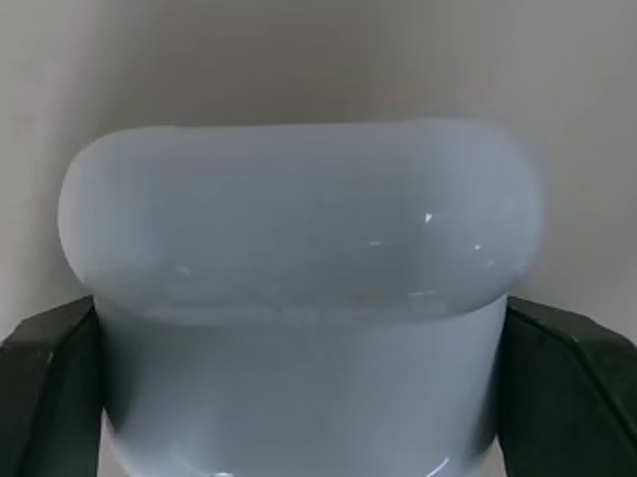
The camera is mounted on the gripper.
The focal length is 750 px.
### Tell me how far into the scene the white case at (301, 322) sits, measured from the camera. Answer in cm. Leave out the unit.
8.1

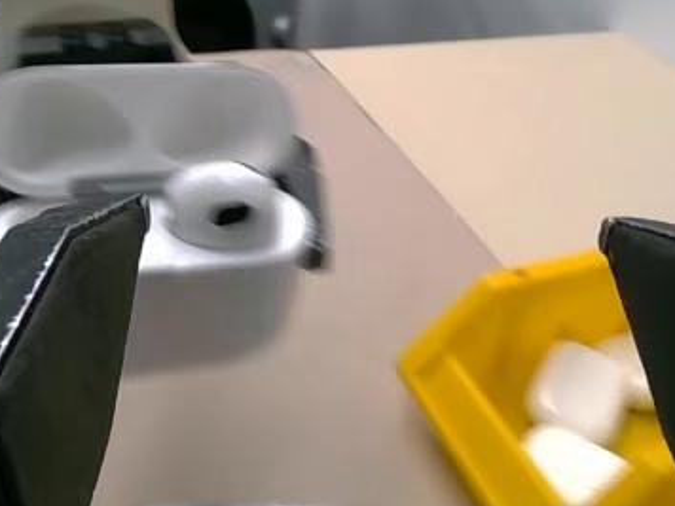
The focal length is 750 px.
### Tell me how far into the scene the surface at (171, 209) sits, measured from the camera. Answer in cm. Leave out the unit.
12.5

